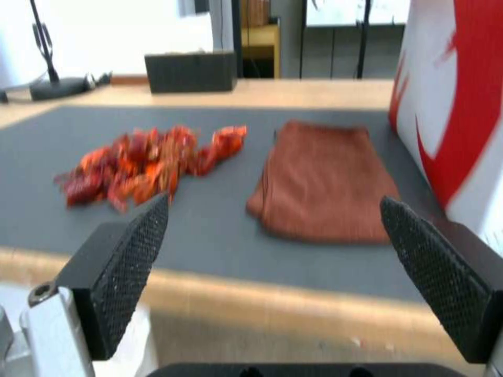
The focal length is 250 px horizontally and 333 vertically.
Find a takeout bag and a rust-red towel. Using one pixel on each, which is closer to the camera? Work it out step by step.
Takeout bag: pixel (461, 105), depth ≈ 21.1 cm
Rust-red towel: pixel (325, 178), depth ≈ 27.9 cm
Depths: 21.1 < 27.9
Closer: takeout bag
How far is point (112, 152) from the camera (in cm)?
32.2
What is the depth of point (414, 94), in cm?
28.3
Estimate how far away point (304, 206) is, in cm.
23.8
